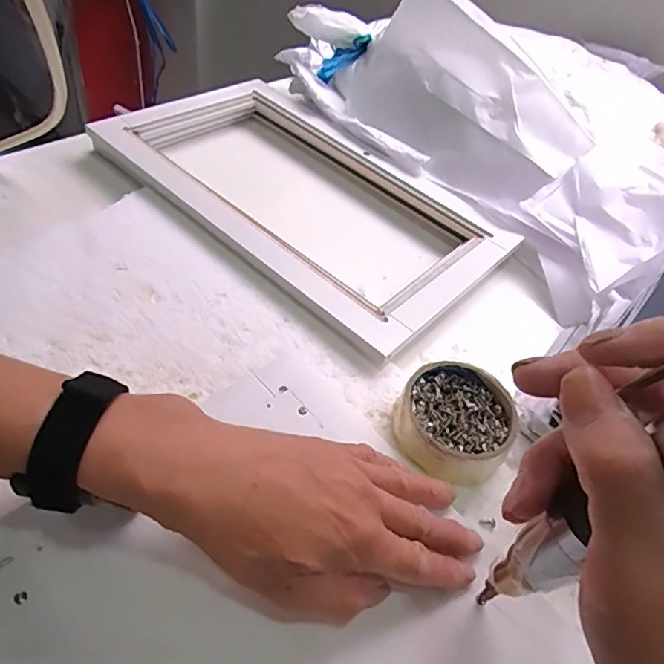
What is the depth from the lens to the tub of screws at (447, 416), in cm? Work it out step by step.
Edges: (391, 423), (519, 424)
Real size across the view: about 9.4 cm
Size in the image = sqrt((519 - 391)^2 + (424 - 423)^2) = 128 px
Focal length: about 520 px
Distance from the camera = focal length * real size / size in the image = 520 * 9.4 / 128 = 38.2 cm
